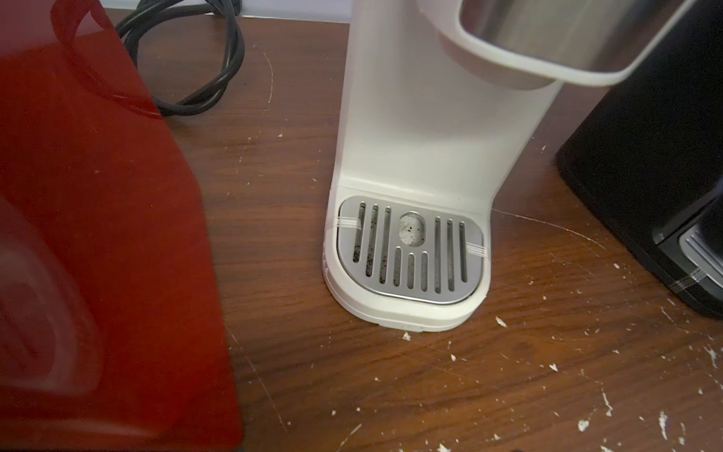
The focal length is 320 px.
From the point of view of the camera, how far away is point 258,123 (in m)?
0.29

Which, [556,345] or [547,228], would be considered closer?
[556,345]

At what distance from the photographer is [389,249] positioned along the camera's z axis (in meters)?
0.21

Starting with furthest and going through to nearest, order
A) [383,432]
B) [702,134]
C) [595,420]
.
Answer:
[702,134] > [595,420] > [383,432]

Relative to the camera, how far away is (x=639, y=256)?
0.27 metres

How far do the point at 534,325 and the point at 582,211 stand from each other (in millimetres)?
136

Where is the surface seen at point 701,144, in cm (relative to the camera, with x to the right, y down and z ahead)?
(24.5, -5.4, 22.9)

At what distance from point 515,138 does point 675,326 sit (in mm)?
209

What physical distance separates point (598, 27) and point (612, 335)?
0.23 m

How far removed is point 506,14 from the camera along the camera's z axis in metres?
0.09

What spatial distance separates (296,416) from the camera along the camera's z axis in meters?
0.17

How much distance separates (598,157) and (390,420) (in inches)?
11.00

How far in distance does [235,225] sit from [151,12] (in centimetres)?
18.5

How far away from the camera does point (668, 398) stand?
20.9cm

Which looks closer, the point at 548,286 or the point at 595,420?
the point at 595,420

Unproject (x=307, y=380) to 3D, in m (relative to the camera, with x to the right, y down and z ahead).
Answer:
(-0.031, 0.086, 0.182)

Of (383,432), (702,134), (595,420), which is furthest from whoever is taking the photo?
(702,134)

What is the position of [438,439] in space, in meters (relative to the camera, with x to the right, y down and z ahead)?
(0.045, 0.117, 0.174)

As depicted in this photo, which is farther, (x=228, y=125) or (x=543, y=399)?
(x=228, y=125)

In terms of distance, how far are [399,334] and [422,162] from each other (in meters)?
0.11

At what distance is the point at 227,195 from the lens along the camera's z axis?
0.24m

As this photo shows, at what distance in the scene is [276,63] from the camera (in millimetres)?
337

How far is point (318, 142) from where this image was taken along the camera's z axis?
288 millimetres
